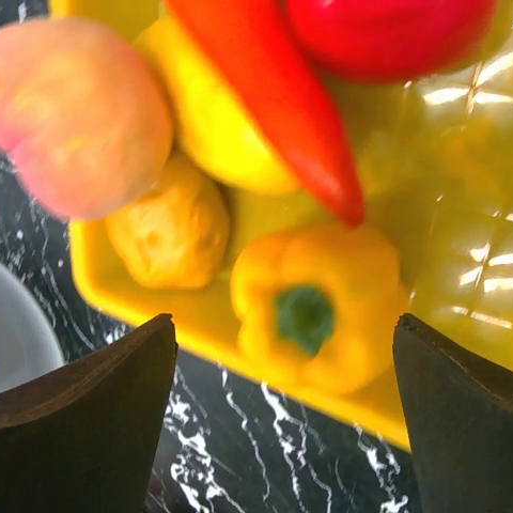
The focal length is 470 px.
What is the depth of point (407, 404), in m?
0.131
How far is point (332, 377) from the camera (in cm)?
18.4
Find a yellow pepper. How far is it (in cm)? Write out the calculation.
Location: (319, 280)
Endpoints: (308, 228), (332, 395)
Size in pixels = sqrt((332 - 308)^2 + (395 - 228)^2) = 169 px
Actual size: about 6.9 cm
Depth = focal length * actual size / size in pixels = 470 * 6.9 / 169 = 19.2 cm
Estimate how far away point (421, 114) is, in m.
0.211
